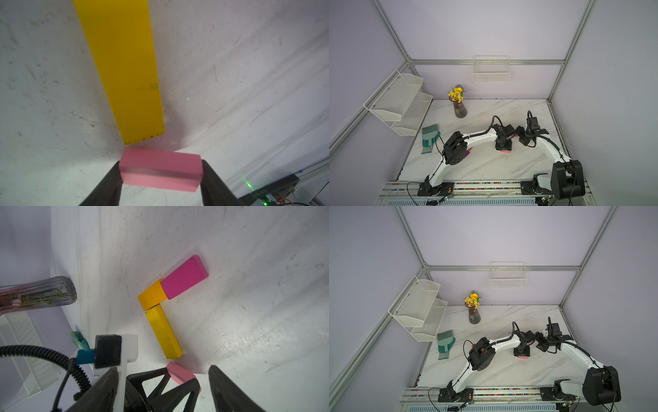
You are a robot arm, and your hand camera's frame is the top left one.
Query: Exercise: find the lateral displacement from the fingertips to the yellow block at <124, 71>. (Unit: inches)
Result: 0.8 inches to the left.
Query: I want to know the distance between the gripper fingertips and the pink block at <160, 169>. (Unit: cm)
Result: 1.4 centimetres.
